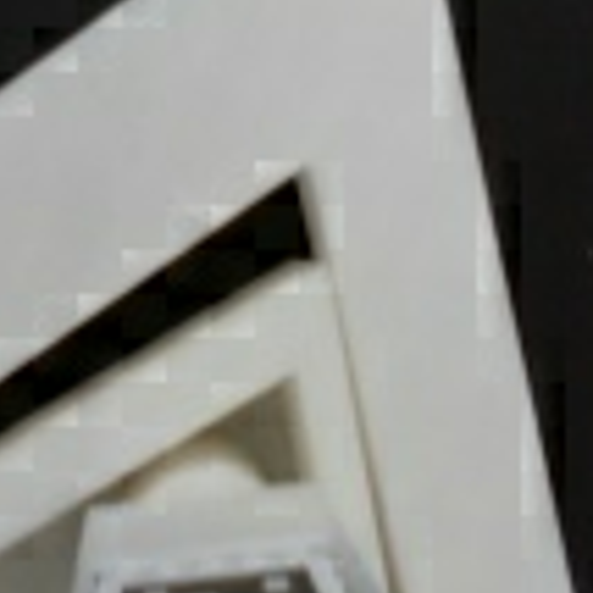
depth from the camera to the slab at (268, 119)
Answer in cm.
11.4 centimetres

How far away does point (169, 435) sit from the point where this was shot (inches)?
4.2 inches

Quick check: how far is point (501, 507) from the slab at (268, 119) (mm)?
42 millimetres

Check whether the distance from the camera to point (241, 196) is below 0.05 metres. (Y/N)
N

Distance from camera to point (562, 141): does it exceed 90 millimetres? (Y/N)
Y

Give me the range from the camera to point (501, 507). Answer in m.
0.121 metres

